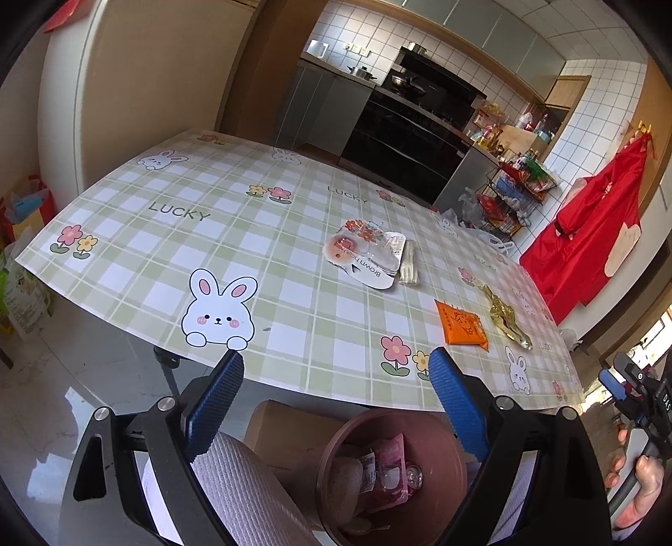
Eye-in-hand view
Input: Is the separation between the orange packet at (x=460, y=324) and the camera under 0.1 m?
Output: no
Input: Distance to pixel (x=534, y=196) exceeds distance to pixel (x=311, y=236) by how much, in m?
Output: 0.902
Input: Pick the nearer of the cardboard box at (x=286, y=420) and the bin at (x=437, y=445).
Output: bin
Input: Tell which is farther away: pixel (x=150, y=260) or pixel (x=274, y=462).
Output: pixel (x=274, y=462)
Input: So which is further, pixel (x=203, y=341) or pixel (x=415, y=326)?
Output: pixel (x=415, y=326)
Input: Determine the distance from pixel (x=274, y=462) to the bin at (x=437, y=445). I need it in m.
Output: 0.328
Input: The cardboard box at (x=286, y=420) from the orange packet at (x=460, y=324), distance, in m?
Output: 0.419
